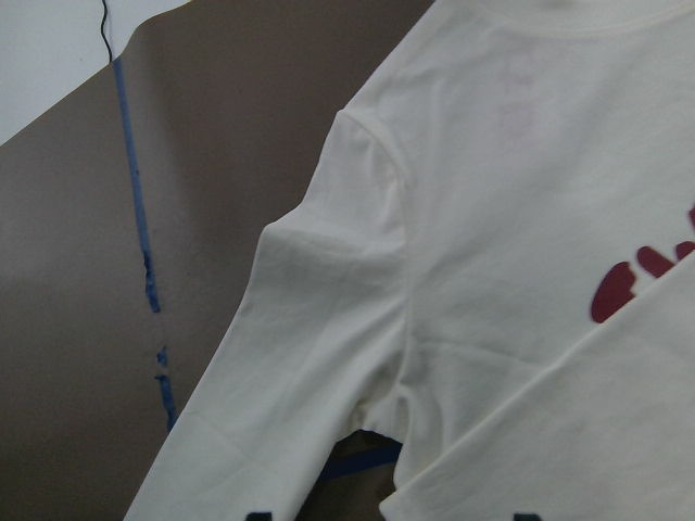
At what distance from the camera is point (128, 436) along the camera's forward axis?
1.253ft

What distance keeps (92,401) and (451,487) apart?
0.969ft

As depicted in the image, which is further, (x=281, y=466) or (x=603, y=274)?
(x=281, y=466)

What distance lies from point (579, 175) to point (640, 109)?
0.045 m

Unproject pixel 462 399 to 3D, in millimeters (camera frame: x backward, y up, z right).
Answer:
(-276, -78, 62)

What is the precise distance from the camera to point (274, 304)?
344 millimetres

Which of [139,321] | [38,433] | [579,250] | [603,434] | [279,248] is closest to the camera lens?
[603,434]

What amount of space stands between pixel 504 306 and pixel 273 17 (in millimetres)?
285

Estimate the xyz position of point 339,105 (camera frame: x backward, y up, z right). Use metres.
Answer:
(-0.351, 0.107, -0.007)

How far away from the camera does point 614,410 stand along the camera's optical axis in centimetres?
24.1

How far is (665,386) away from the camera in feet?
0.765

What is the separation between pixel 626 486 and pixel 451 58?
258mm

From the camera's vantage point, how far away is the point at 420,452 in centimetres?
28.0

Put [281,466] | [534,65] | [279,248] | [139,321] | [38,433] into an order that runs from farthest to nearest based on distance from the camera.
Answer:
[38,433], [139,321], [279,248], [281,466], [534,65]

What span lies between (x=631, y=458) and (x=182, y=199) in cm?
34.4

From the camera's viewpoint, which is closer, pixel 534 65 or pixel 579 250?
pixel 579 250

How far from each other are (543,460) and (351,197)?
19.0 cm

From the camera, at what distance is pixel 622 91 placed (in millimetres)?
269

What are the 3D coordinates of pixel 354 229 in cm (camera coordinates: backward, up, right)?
(-32.7, 1.9, 0.4)

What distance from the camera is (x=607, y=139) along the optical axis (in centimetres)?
26.8

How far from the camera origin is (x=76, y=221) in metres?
0.457

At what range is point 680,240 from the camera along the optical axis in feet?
0.801
